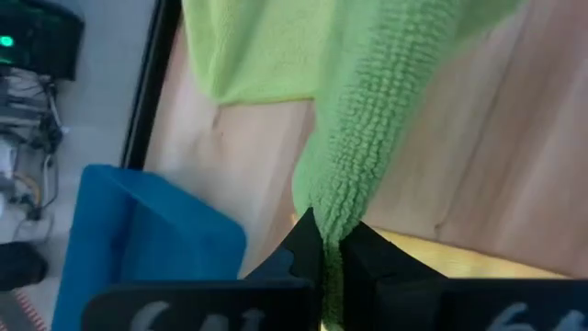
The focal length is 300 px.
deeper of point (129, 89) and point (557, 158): Point (129, 89).
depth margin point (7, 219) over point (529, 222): 2212 millimeters.
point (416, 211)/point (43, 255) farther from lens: Point (43, 255).
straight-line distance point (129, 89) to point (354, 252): 366 millimeters.
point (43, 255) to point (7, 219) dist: 553 millimeters.
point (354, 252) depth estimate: 71 millimeters.
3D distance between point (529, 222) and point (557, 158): 39 millimeters.
